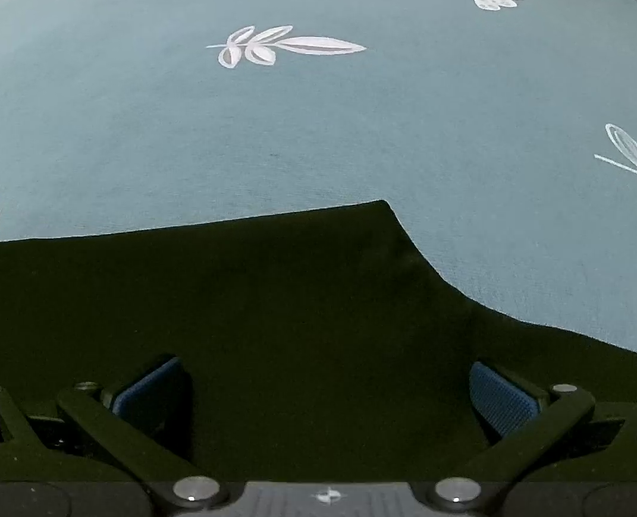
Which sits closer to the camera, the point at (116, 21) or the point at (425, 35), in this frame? The point at (425, 35)
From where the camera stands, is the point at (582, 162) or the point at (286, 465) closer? The point at (286, 465)
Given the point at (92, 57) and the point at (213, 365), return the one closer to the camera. The point at (213, 365)
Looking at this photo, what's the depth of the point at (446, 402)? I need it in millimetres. 131 mm
